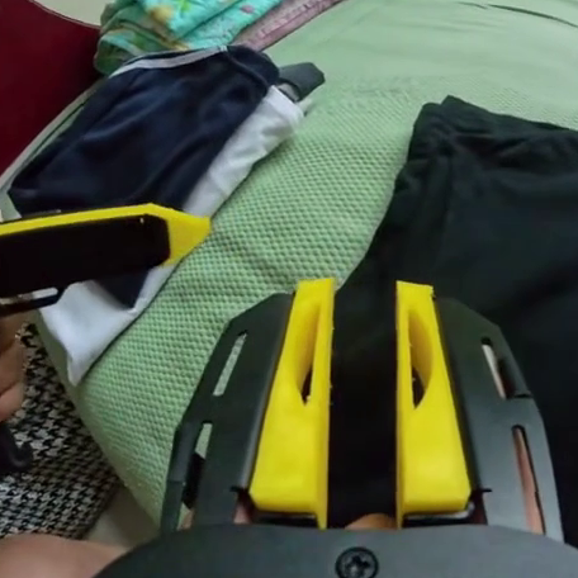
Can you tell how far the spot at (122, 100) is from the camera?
37.1 centimetres.
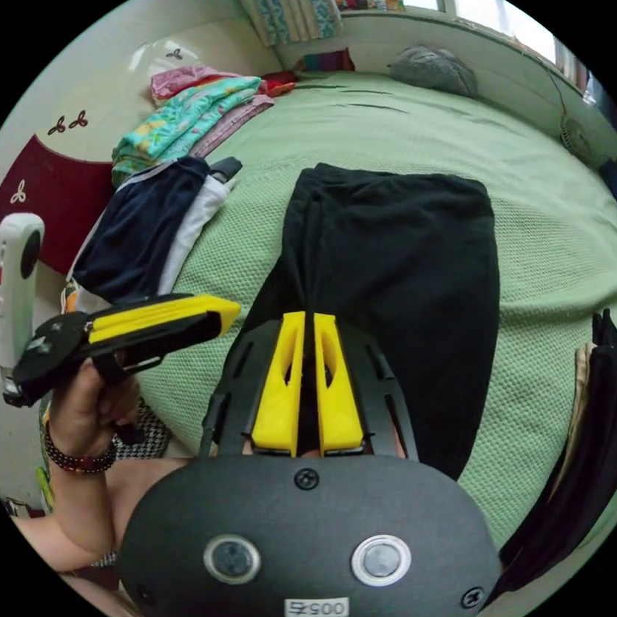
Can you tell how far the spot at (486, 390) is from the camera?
13.9 centimetres.
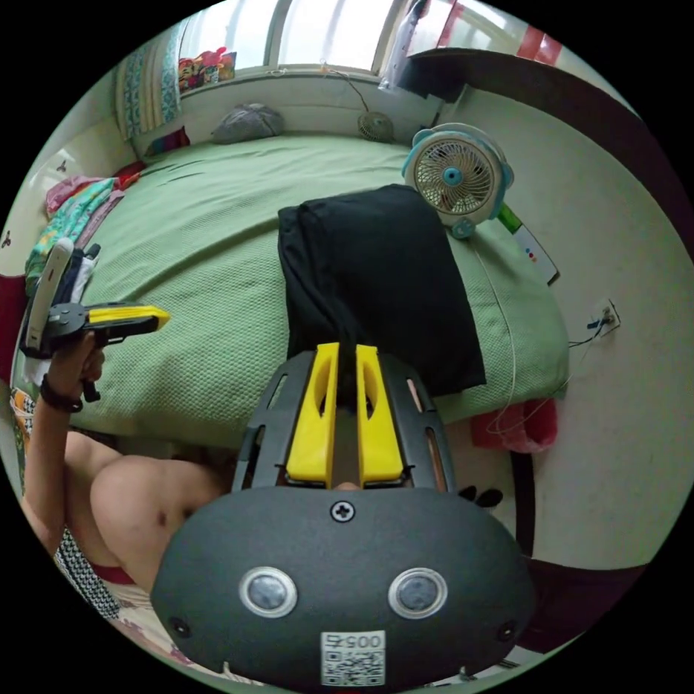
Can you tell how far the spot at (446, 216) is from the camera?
45.7 centimetres.
